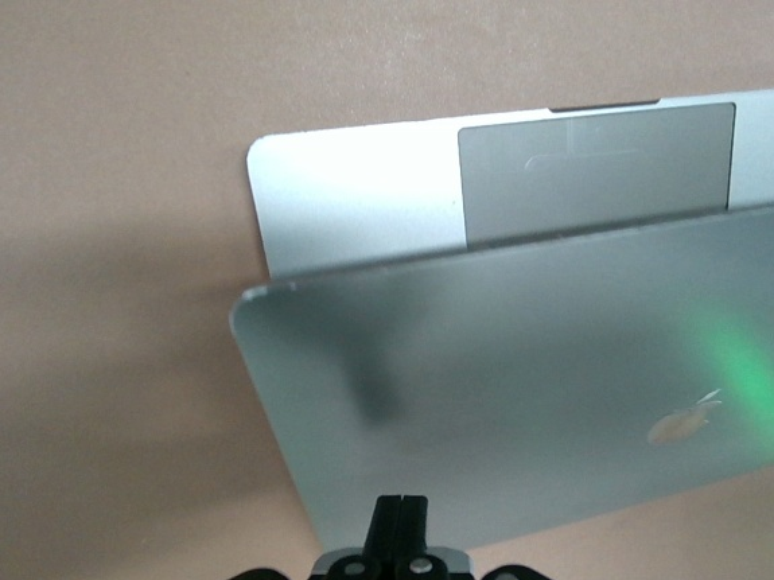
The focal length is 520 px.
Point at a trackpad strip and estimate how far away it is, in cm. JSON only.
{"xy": [591, 176], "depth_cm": 23.2}
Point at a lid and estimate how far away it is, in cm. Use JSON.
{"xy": [539, 390], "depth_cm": 25.2}
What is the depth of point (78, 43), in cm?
17.9
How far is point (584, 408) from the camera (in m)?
0.263
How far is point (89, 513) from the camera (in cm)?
22.9
